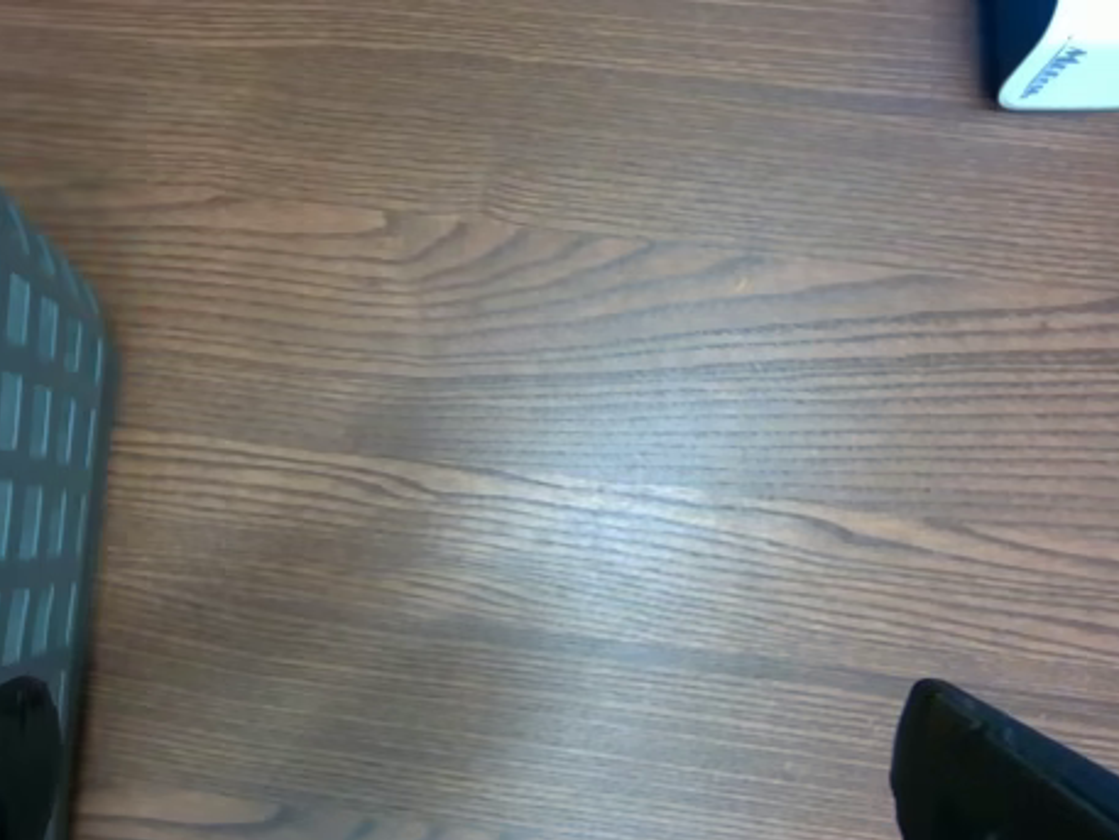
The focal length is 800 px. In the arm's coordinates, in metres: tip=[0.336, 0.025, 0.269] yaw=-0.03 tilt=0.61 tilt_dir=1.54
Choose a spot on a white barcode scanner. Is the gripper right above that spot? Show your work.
White barcode scanner: pixel (1083, 52)
Going straight down, the gripper lands at: (460, 608)
Gap right in the picture ≈ 0.278 m
Gap up in the picture ≈ 0.247 m
Picture right, in the arm's axes = (cos(yaw), sin(yaw)) = (cos(-0.03), sin(-0.03)) = (1.000, -0.030)
Picture up, in the arm's axes = (-sin(yaw), cos(yaw)) = (0.030, 1.000)
Move = gap right × picture right + gap up × picture up = 0.278 × (1.000, -0.030) + 0.247 × (0.030, 1.000) = (0.285, 0.239) m
Goal = tip + move = (0.336, 0.025) + (0.285, 0.239) = (0.621, 0.264) m
Distance to move = √(0.285² + 0.239²) = 0.372 m
Lined up (within 0.02 m)? 0.372 ≥ 0.02, so no
